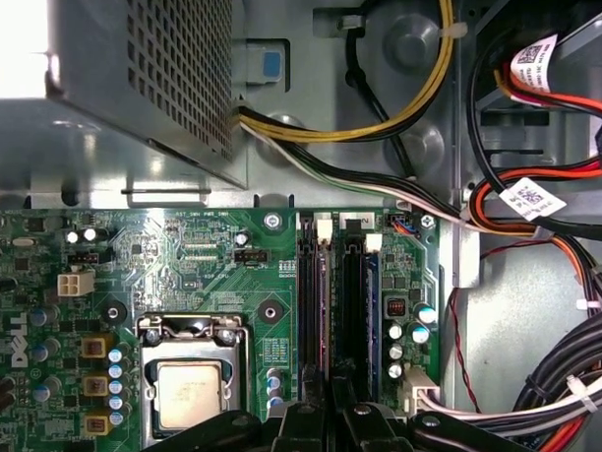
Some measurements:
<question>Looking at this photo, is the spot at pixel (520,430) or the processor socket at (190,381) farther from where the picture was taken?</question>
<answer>The processor socket at (190,381).</answer>
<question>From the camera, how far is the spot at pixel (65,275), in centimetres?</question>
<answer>17.4 cm.</answer>
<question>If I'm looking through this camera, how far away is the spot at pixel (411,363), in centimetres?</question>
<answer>17.9 cm.</answer>
